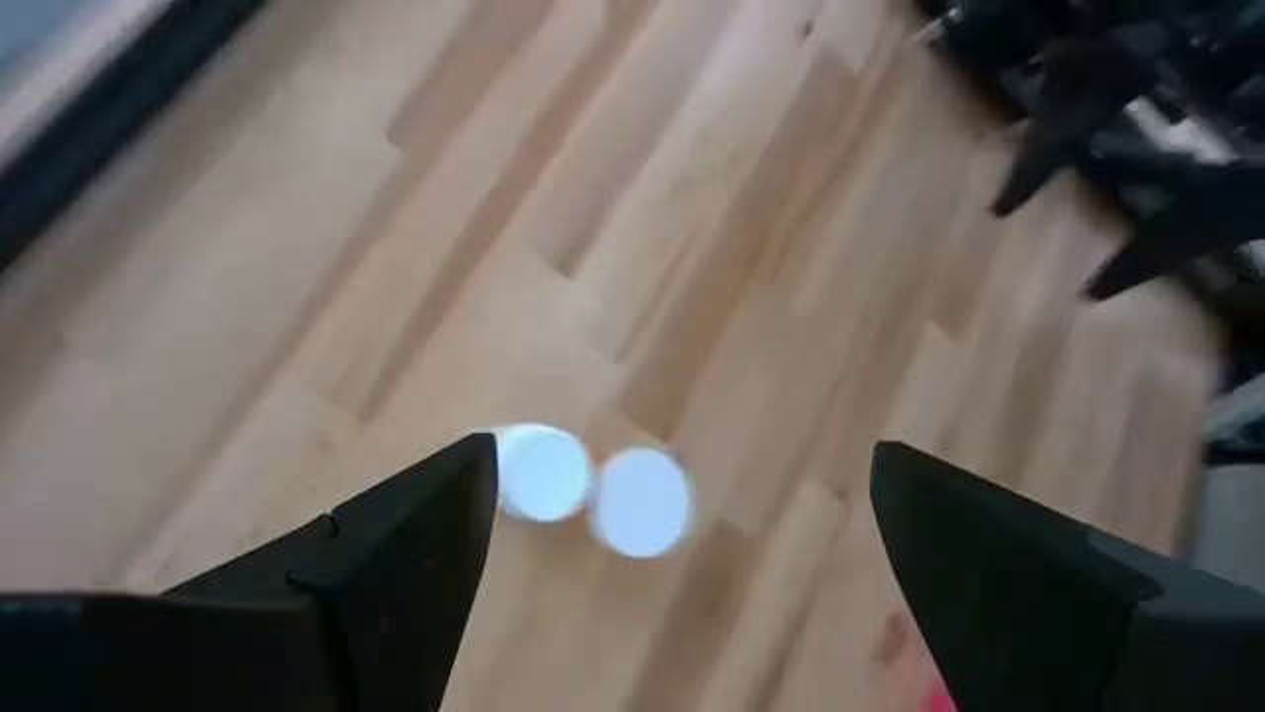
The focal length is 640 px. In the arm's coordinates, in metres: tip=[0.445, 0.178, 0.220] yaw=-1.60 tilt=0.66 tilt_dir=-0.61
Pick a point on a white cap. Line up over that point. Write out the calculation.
White cap: pixel (643, 501)
Spot straight below the gripper: (512, 478)
Error right in the picture ≈ 0.056 m
Error up in the picture ≈ -0.009 m
Picture right, in the arm's axes = (cos(yaw), sin(yaw)) = (cos(-1.60), sin(-1.60)) = (-0.029, -1.000)
Picture up, in the arm's axes = (-sin(yaw), cos(yaw)) = (1.000, -0.029)
Move = error right * picture right + error up * picture up = 0.056 * (-0.029, -1.000) + (-0.009) * (1.000, -0.029) = (-0.011, -0.056) m
New position = tip + move = (0.445, 0.178) + (-0.011, -0.056) = (0.434, 0.122) m
Length of the move = sqrt((-0.011)^2 + (-0.056)^2) = 0.057 m
Lined up already (within 0.02 m)? 0.057 >= 0.02, so no
